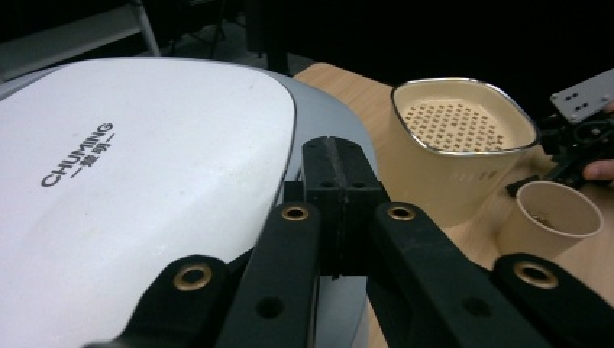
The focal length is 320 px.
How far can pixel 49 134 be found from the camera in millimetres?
136

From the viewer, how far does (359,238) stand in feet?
0.28

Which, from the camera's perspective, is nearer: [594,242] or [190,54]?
[594,242]

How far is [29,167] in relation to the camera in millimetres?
122

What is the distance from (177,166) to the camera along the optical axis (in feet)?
0.40

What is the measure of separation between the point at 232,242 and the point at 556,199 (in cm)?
38.4

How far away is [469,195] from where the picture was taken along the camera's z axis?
354mm

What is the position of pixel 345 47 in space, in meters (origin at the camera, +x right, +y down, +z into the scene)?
(0.179, -0.596, 1.471)

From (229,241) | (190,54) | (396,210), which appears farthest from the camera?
(190,54)

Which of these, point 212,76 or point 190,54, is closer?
point 212,76

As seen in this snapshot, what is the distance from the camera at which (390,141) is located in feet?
1.26

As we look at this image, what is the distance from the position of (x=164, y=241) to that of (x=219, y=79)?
98 mm

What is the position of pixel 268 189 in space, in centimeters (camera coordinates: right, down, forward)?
(-1.3, 0.5, 11.0)

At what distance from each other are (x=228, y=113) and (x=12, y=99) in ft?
0.35

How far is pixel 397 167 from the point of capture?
0.38 m

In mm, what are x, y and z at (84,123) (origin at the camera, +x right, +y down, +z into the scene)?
(-101, -23, 141)

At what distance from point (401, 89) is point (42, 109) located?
35.1 cm

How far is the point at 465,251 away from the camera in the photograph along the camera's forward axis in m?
0.38

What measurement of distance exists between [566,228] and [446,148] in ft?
0.51

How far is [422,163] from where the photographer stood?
336 millimetres

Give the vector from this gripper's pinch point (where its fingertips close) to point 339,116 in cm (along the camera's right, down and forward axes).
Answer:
(0.6, -2.9, 3.9)

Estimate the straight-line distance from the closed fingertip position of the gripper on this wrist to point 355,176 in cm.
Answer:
2.3

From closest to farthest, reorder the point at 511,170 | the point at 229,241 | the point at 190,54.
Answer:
the point at 229,241 → the point at 511,170 → the point at 190,54

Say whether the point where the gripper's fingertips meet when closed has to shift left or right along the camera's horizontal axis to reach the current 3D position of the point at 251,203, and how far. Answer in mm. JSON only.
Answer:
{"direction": "left", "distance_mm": 30}

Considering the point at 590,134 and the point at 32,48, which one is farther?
the point at 32,48

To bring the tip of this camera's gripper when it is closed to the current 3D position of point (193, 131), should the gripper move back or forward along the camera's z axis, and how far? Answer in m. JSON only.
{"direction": "forward", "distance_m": 0.026}

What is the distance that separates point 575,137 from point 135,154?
465 millimetres
